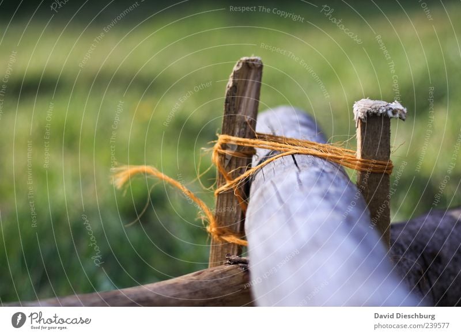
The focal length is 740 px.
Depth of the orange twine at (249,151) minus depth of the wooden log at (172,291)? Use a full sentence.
Compared with the wooden log at (172,291), the orange twine at (249,151) is farther from the lens by 10 cm.
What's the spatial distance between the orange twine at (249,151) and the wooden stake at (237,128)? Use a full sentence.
The straight-line distance between the orange twine at (249,151) and the wooden stake at (237,128) is 3 cm.
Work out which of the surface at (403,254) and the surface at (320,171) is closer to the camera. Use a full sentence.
Out of the surface at (403,254) and the surface at (320,171), closest to the camera is the surface at (320,171).
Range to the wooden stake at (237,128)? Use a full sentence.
Along the camera's viewing axis, the wooden stake at (237,128) is 76 cm out.
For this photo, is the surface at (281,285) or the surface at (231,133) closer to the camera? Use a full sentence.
Between the surface at (281,285) and the surface at (231,133), the one closer to the camera is the surface at (281,285).
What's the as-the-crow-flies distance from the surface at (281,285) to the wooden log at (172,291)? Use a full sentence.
The 3D distance between the surface at (281,285) and the wooden log at (172,291) comes to 11 cm.
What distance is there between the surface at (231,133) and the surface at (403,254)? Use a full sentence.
From the surface at (231,133) to the surface at (403,254) it is 23 cm.
